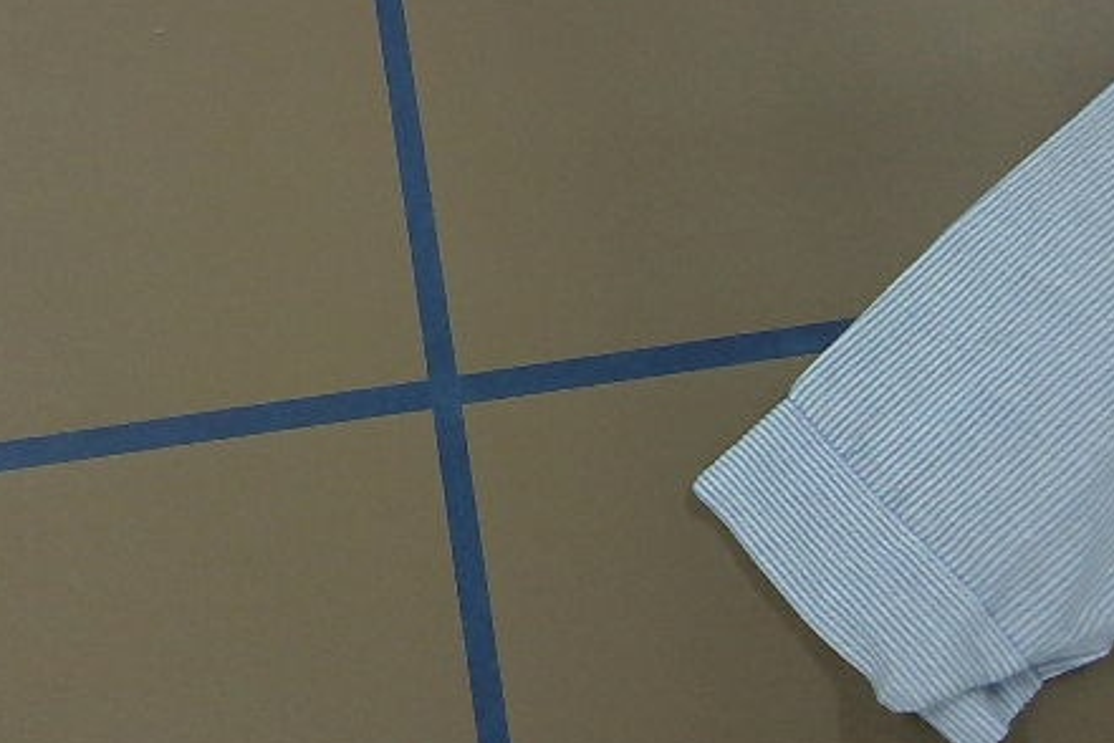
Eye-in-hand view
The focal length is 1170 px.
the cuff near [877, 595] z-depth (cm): 36.9
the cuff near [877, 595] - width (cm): 4.3
